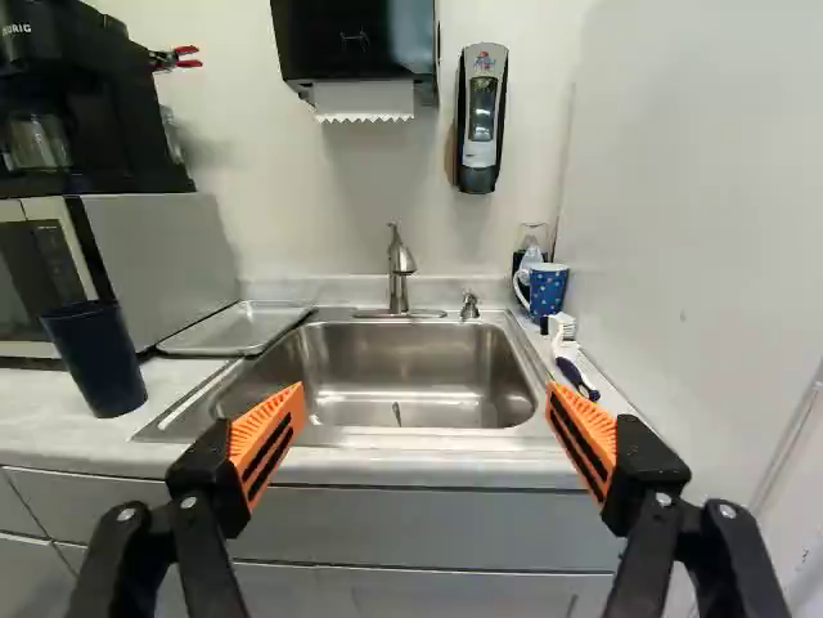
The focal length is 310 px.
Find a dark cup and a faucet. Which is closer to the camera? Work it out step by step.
Dark cup: at (86, 331), depth ~ 41.5 cm
Faucet: at (401, 260), depth ~ 64.8 cm
Comparison: 41.5 < 64.8
Closer to the camera: dark cup
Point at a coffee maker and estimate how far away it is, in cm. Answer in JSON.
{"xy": [81, 119], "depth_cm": 55.1}
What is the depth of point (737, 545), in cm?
8.9
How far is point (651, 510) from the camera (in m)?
0.101
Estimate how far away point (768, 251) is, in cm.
27.1
